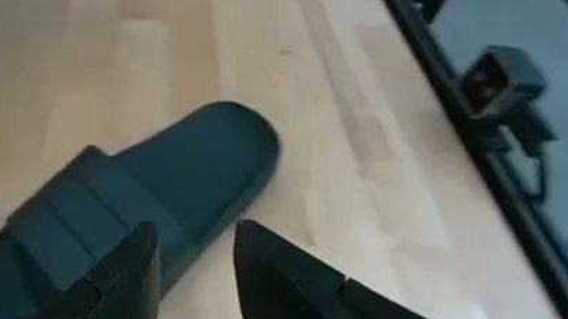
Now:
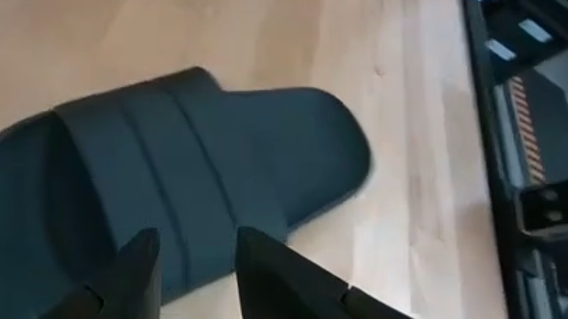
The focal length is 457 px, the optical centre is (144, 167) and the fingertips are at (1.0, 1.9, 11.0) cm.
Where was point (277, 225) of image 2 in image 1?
[183, 244]
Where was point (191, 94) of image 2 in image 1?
[90, 169]
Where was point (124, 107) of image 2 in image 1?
[46, 201]
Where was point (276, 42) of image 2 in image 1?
[183, 78]
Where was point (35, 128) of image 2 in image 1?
[0, 243]
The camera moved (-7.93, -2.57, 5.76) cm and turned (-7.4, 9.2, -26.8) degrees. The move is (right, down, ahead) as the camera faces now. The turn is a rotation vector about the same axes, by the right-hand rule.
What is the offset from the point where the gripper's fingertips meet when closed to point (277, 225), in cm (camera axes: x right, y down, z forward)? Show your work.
Same point in image 1: (183, 244)
Lens distortion: small
Corrected for the turn = (183, 244) rotated by (7.4, -9.2, 26.8) degrees = (87, 179)
Shift in x = 87 − 277 = -190 px
Pixels from centre = 87 − 144 = -57 px
Depth = (focal length × move right − pixels from centre × move ahead) ÷ shift = (457 × (-7.93) − (-57) × 5.76) ÷ (-190) = (-3624.01 − (-328.32)) ÷ (-190) = -3295.69 ÷ (-190) = 17.3 cm
Right of the camera = (x − centre x) × depth ÷ focal length = (277 − 144) × 17.3 ÷ 457 = 5.0 cm
Down from the camera = (y − centre y) × depth ÷ focal length = (225 − 167) × 17.3 ÷ 457 = 2.2 cm
Offset = (right, down, depth) − fingertips = (5.0, 2.2, 17.3) − (1.0, 1.9, 11.0) = (4.0, 0.3, 6.3) cm
Would closing now pinch that exact spot? no
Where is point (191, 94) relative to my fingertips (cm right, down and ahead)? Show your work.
Same point in image 1: (90, 169)
Lens distortion: small
Corrected for the turn = (90, 169) rotated by (7.4, -9.2, 26.8) degrees = (34, 68)
Shift in x = 34 − 191 = -157 px
Pixels from centre = 34 − 144 = -110 px
Depth = (focal length × move right − pixels from centre × move ahead) ÷ shift = (457 × (-7.93) − (-110) × 5.76) ÷ (-157) = (-3624.01 − (-633.6)) ÷ (-157) = -2990.41 ÷ (-157) = 19.0 cm
Right of the camera = (x − centre x) × depth ÷ focal length = (191 − 144) × 19.0 ÷ 457 = 2.0 cm
Down from the camera = (y − centre y) × depth ÷ focal length = (94 − 167) × 19.0 ÷ 457 = -3.0 cm
Offset = (right, down, depth) − fingertips = (2.0, -3.0, 19.0) − (1.0, 1.9, 11.0) = (1.0, -4.9, 8.0) cm
Would closing now pinch that exact spot? no
